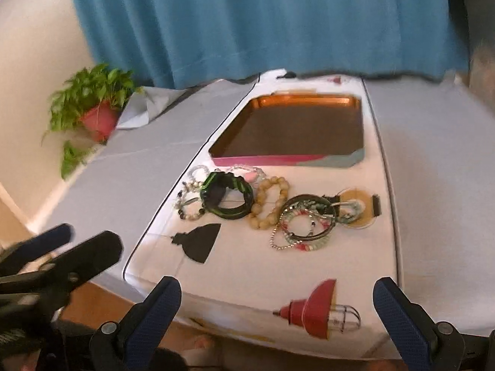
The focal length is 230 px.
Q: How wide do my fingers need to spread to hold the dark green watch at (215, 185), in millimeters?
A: 69 millimeters.
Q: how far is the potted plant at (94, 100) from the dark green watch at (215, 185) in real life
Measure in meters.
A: 0.683 meters.
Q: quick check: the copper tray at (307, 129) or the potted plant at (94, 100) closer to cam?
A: The copper tray.
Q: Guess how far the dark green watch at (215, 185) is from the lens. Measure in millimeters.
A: 297 millimeters.
